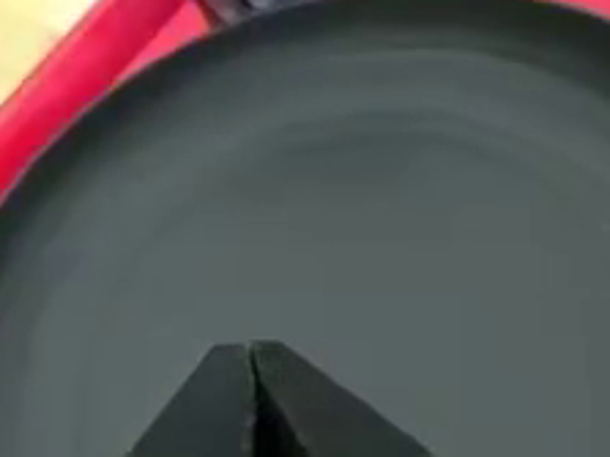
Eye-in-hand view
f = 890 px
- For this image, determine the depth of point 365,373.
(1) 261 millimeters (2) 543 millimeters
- (1)
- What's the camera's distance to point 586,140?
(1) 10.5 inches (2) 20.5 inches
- (1)
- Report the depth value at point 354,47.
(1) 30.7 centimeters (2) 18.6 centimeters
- (1)
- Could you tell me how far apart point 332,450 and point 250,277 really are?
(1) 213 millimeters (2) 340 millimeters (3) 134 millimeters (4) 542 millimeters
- (1)
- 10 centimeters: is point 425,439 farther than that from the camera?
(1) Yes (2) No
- (1)
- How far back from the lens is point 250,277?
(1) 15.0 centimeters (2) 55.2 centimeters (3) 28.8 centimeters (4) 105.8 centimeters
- (3)
